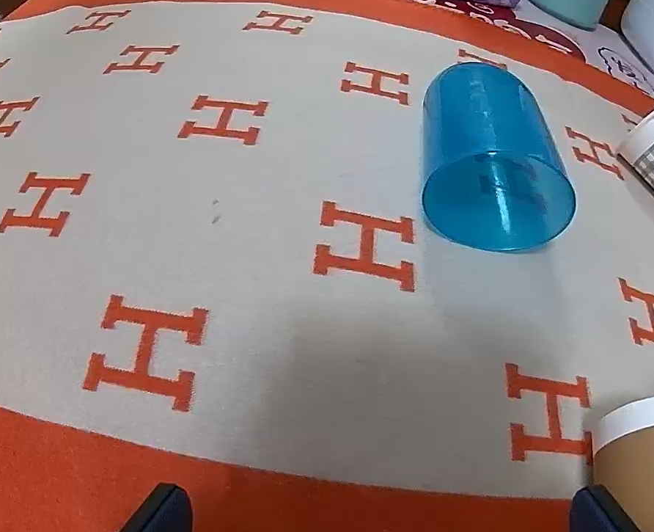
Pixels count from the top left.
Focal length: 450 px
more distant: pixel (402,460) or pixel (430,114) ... pixel (430,114)
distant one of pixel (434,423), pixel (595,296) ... pixel (595,296)
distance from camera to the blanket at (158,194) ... 21.7 cm
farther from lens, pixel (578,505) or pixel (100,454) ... pixel (100,454)
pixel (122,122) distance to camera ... 25.0 cm
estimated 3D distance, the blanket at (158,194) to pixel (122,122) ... 7.5 cm
